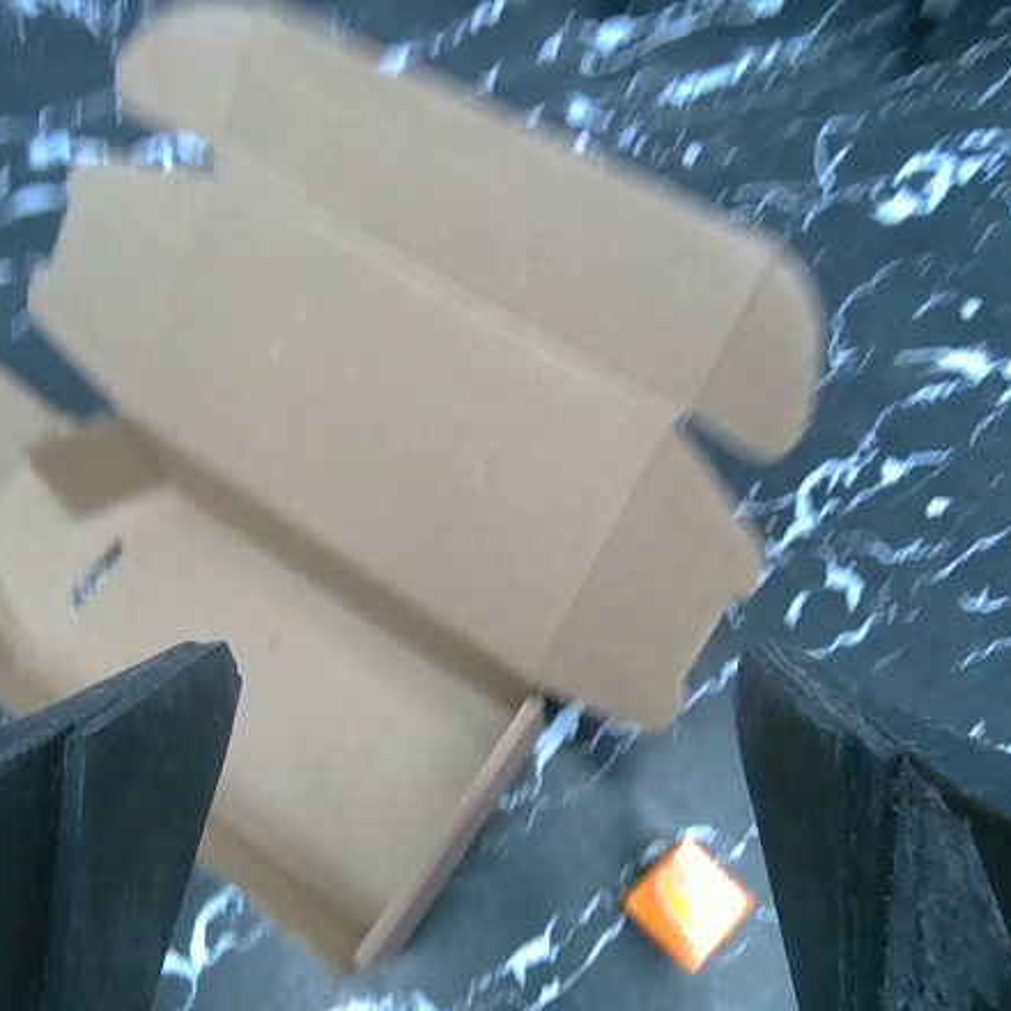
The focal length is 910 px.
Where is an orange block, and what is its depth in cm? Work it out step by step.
Location: (688, 901)
Endpoints: (651, 866), (725, 939)
Apparent size = √((725 - 651)² + (939 - 866)²) = 104 px
Physical size ≈ 2.9 cm
Distance from the camera = focal length × physical size / apparent size = 910 × 2.9 / 104 = 25.4 cm
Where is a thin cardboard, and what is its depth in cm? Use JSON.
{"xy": [405, 345], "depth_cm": 27.1}
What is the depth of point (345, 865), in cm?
30.7
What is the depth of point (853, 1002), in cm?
10.3
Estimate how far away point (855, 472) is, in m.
0.344
